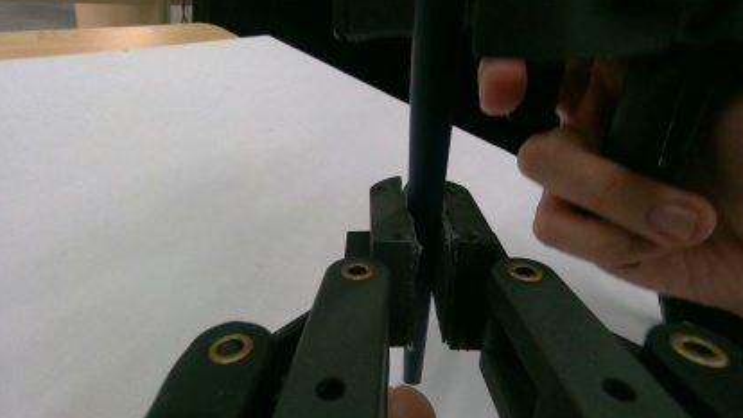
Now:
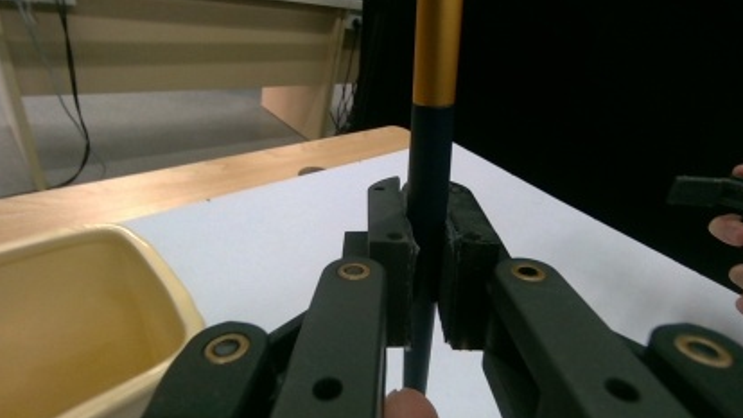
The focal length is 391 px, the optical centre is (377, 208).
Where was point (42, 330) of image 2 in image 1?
out of view
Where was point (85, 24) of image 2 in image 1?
out of view
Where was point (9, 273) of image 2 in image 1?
out of view
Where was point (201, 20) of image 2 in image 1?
out of view
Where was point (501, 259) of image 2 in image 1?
on the gripper
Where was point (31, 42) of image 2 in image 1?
out of view
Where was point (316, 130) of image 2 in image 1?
hidden
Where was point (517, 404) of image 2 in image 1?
on the gripper
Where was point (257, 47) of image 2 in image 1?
out of view
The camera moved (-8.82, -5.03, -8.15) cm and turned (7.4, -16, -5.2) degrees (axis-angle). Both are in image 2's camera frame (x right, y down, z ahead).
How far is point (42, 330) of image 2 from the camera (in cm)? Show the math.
In image 1: out of view, so can't triangulate
Estimated depth ≈ 15.7 cm
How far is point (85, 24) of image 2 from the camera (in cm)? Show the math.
In image 1: out of view, so can't triangulate
Estimated depth ≈ 116.8 cm
